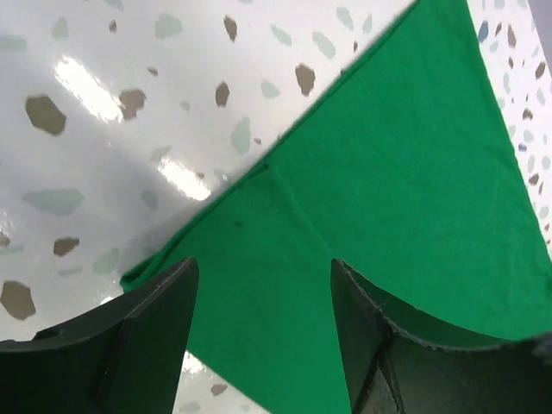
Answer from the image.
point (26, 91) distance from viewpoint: 15.4 centimetres
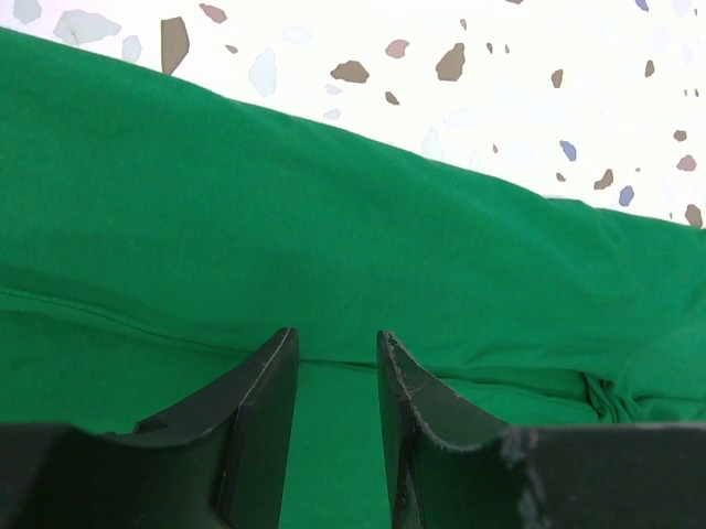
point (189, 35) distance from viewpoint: 17.8 centimetres
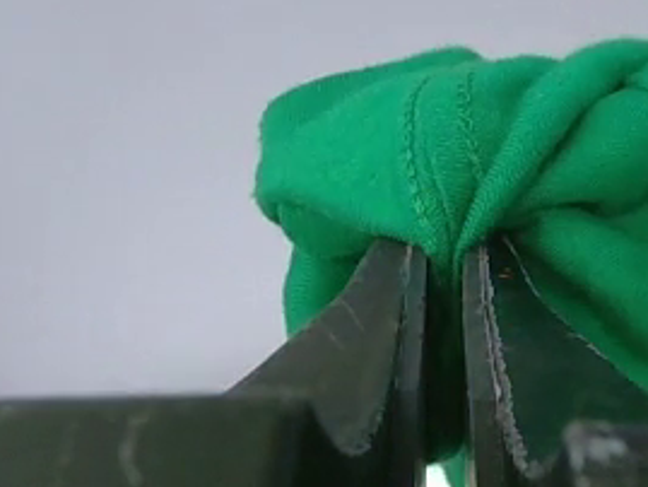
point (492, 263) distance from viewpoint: 11.8 centimetres
